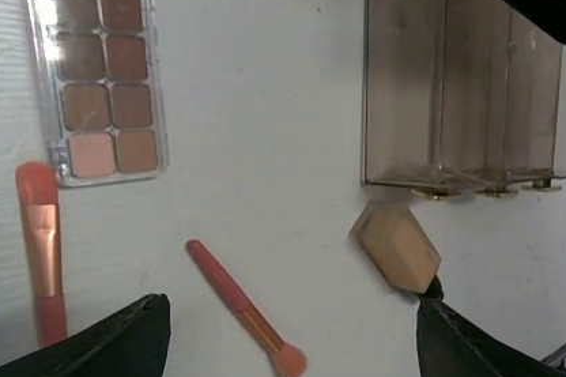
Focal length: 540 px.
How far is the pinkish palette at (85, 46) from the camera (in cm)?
24.3
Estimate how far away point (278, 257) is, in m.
0.325
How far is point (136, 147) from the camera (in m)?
0.253
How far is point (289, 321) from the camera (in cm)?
33.8
